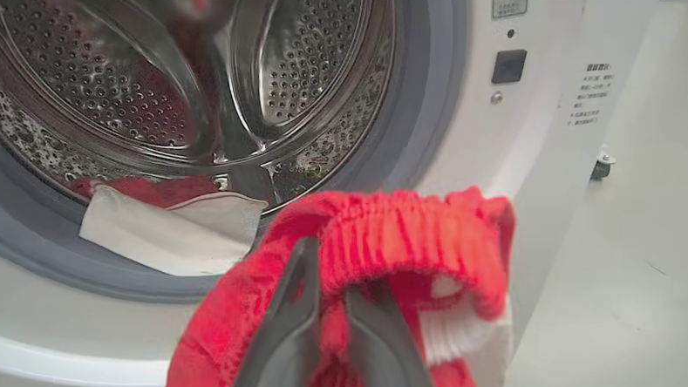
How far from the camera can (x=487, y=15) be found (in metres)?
0.27

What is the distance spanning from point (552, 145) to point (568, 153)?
0.058 ft

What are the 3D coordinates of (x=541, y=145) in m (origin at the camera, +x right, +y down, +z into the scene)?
(0.148, -0.035, 0.324)

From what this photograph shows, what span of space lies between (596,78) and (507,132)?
69 mm

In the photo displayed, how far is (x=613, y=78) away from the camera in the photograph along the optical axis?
0.31 metres

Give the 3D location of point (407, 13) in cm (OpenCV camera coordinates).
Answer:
(4.0, -11.2, 26.8)

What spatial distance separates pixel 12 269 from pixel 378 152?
0.26 meters

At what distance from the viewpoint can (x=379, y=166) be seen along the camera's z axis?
0.32m

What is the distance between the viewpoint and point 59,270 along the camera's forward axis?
0.888ft

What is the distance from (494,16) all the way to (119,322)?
344 millimetres

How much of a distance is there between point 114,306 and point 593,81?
1.257 ft

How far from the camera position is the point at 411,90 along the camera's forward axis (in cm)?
29.4

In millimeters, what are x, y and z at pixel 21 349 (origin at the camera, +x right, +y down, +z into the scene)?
(-237, 115, 294)

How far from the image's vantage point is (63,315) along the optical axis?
0.30 meters

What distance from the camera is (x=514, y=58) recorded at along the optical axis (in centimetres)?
29.2

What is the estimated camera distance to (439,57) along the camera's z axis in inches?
10.83

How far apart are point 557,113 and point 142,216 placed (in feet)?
1.03

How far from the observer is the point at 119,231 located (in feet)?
0.99
